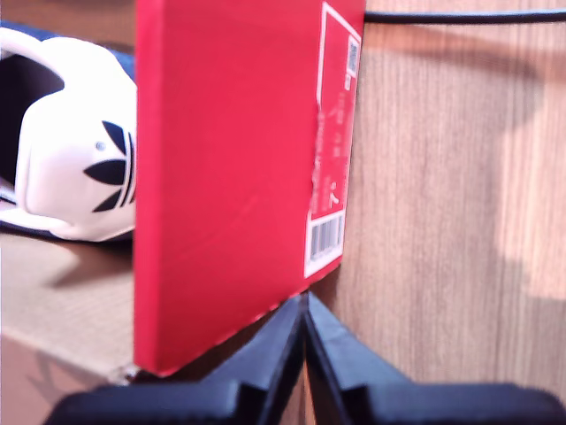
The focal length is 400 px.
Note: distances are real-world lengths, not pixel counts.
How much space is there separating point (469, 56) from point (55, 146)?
0.473 feet

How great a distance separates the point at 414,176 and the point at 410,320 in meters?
0.061

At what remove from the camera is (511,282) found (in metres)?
0.152

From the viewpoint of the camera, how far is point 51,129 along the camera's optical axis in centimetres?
11.2

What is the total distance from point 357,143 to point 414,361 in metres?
0.096

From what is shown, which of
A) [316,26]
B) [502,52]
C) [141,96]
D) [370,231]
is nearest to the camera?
[141,96]

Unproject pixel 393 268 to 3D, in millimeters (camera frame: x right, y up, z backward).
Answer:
(43, -21, -171)

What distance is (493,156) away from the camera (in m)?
0.151

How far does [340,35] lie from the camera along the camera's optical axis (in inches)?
5.28

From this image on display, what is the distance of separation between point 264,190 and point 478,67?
0.101 metres

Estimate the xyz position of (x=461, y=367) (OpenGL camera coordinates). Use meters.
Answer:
(0.068, -0.060, -0.163)

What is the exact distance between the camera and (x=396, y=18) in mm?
160

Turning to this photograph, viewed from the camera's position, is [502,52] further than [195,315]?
Yes

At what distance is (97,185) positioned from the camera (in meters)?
0.123

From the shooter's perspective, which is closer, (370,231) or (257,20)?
(257,20)

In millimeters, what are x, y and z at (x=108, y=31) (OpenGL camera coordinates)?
(-98, 100, -213)

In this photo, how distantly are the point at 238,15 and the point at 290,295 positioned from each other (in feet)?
0.266

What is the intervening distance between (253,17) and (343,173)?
0.081m

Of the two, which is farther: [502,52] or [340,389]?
[502,52]

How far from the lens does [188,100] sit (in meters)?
0.077

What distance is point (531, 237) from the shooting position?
5.82 inches

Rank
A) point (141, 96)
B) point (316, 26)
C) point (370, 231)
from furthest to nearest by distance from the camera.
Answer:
1. point (370, 231)
2. point (316, 26)
3. point (141, 96)

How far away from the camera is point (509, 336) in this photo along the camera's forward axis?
0.506ft
